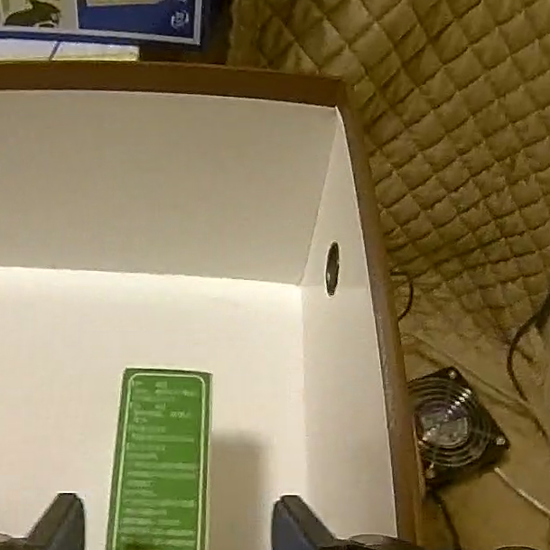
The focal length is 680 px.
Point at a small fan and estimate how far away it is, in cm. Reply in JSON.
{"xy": [453, 429], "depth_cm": 61.4}
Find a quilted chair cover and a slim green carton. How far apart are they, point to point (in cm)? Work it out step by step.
Quilted chair cover: at (495, 40), depth ~ 47.4 cm
Slim green carton: at (161, 517), depth ~ 19.9 cm
Difference in the image plane ~ 40.8 cm
Depth difference = 47.4 - 19.9 = 27.5 cm
Straight-line distance = sqrt(difference in the image plane**2 + depth difference**2) = sqrt(40.8**2 + 27.5**2) = 49.2 cm
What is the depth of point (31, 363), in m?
0.30
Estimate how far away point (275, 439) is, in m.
0.28
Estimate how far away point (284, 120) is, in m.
0.25
